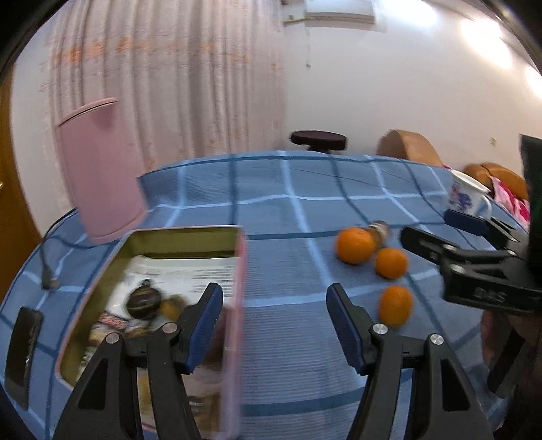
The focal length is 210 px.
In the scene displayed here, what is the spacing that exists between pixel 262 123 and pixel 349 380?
2237mm

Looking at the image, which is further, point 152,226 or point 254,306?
point 152,226

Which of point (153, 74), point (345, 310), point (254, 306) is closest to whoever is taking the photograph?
point (345, 310)

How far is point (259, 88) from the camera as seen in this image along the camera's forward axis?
174.1 centimetres

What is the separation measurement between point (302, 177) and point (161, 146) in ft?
3.31

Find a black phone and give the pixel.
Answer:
[22, 349]

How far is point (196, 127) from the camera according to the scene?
1207 mm

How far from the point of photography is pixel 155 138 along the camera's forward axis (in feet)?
3.14

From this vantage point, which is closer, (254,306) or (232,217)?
(254,306)

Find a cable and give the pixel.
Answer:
(47, 271)

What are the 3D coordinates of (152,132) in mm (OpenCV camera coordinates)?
(-657, -548, 896)

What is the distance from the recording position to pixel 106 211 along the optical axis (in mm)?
254

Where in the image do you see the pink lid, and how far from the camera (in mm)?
[102,169], 225 mm

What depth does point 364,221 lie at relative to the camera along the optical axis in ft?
1.01

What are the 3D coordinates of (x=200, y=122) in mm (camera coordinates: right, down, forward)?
(-487, -745, 1196)

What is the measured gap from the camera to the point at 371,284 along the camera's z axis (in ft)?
0.68

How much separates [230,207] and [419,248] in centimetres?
29.5

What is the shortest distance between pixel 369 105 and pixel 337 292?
2.67 meters

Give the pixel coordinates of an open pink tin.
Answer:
(237, 291)

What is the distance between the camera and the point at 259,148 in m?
2.04

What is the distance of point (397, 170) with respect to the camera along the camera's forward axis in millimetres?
415
